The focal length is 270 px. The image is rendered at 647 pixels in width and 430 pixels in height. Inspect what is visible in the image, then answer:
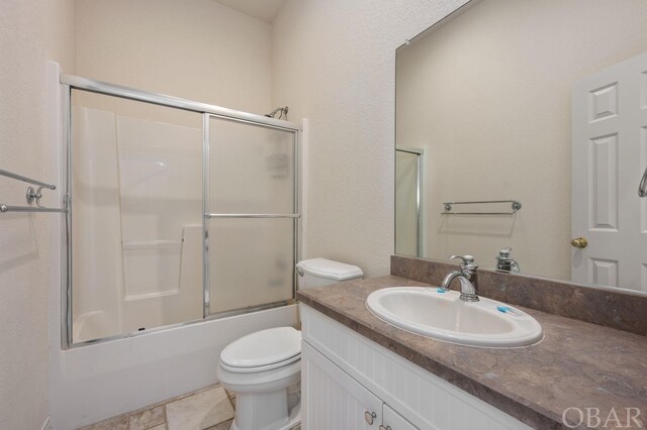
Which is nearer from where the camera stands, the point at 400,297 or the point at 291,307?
the point at 400,297

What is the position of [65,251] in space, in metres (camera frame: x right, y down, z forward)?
(-1.28, 0.18, 1.33)

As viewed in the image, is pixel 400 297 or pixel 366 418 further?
pixel 400 297

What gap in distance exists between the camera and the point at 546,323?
0.74 metres

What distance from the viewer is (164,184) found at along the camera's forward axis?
82.7 inches

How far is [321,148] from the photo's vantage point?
74.9 inches

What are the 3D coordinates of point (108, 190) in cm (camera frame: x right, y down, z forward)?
(-147, -17, 184)

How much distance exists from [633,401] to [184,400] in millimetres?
1952

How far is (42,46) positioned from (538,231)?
2.21 meters

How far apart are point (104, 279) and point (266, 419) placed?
1.30 m

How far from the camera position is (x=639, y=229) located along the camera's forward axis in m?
0.69

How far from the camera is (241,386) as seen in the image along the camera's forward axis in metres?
1.22

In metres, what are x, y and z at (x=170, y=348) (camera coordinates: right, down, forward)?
(-0.91, 0.79, 1.60)

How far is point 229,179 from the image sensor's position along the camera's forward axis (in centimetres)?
186

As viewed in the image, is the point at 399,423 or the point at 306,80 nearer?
the point at 399,423

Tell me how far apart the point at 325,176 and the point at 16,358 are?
1657mm

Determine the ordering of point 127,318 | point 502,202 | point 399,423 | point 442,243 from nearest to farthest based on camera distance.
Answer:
1. point 399,423
2. point 502,202
3. point 442,243
4. point 127,318

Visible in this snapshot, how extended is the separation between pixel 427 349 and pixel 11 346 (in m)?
1.43

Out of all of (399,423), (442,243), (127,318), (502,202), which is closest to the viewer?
(399,423)

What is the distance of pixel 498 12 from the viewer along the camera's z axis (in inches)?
38.2

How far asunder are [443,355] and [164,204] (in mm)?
2159

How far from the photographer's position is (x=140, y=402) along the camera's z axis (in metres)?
1.53

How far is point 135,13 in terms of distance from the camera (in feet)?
6.89
